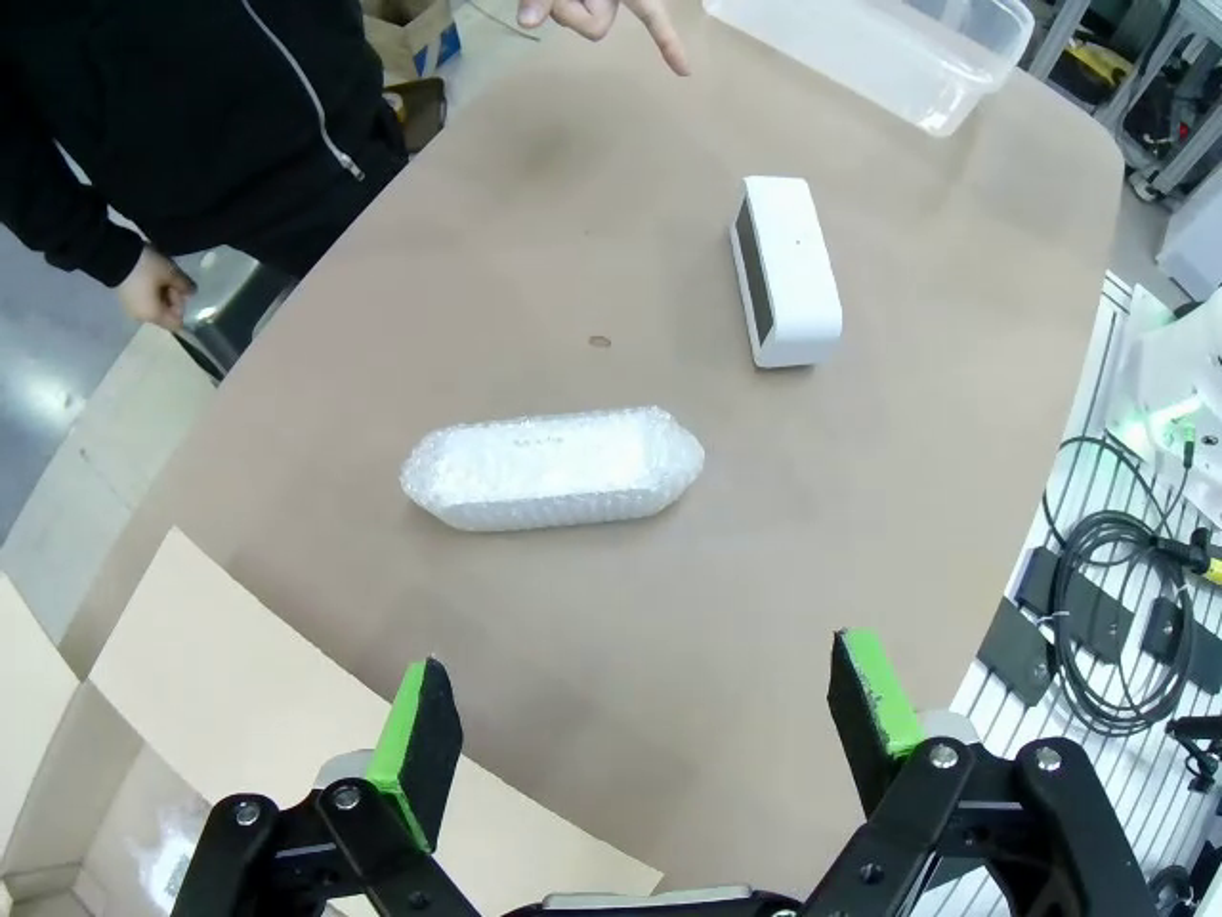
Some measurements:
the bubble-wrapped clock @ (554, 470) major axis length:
18.4 cm
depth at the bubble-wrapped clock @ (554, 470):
39.5 cm
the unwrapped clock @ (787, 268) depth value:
44.2 cm
